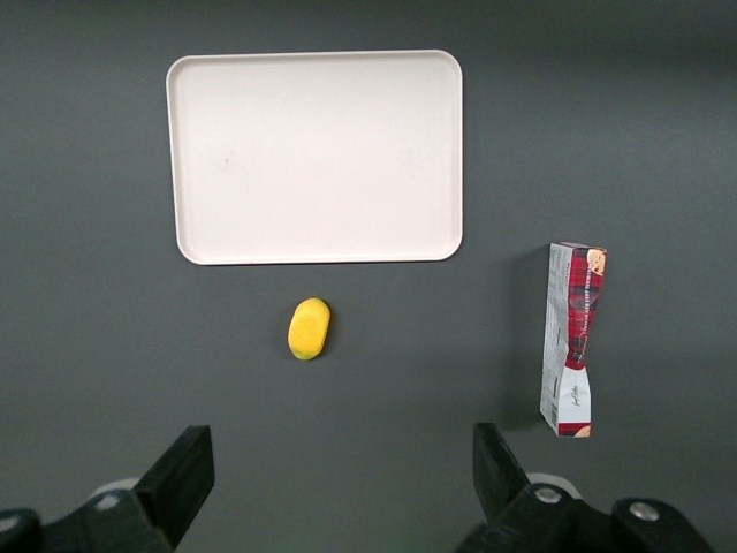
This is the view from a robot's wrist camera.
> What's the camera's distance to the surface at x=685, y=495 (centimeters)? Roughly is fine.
Approximately 64 cm.
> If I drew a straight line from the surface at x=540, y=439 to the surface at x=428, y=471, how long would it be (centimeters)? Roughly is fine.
Approximately 16 cm.
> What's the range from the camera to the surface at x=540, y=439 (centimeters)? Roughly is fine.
Approximately 63 cm.
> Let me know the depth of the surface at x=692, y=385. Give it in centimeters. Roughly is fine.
Approximately 62 cm.
